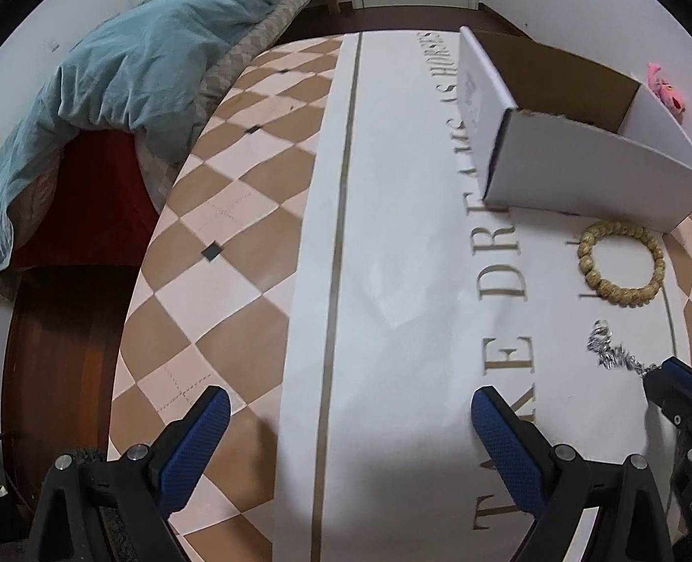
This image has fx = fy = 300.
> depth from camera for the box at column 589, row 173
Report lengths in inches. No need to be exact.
5 in
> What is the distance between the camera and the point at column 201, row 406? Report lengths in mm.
92 mm
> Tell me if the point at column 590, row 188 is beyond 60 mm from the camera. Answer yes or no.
yes
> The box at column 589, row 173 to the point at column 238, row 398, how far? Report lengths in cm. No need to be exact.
22 cm
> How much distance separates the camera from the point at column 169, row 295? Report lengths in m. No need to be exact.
0.17 m
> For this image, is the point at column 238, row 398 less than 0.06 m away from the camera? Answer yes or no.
no
